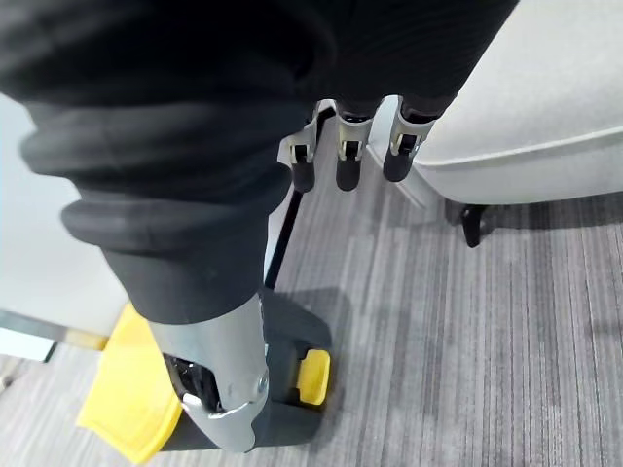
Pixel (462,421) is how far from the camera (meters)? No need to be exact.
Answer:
0.51 m from the camera.
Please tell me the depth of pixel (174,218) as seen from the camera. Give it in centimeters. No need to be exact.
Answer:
Pixel (174,218) sits about 6 cm away.
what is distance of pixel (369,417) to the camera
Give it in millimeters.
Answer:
The depth is 617 mm.
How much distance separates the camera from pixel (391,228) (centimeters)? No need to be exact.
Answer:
That's 82 cm.
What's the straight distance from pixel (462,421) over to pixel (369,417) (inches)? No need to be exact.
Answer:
7 in or so.
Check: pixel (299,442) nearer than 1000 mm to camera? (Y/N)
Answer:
Y.
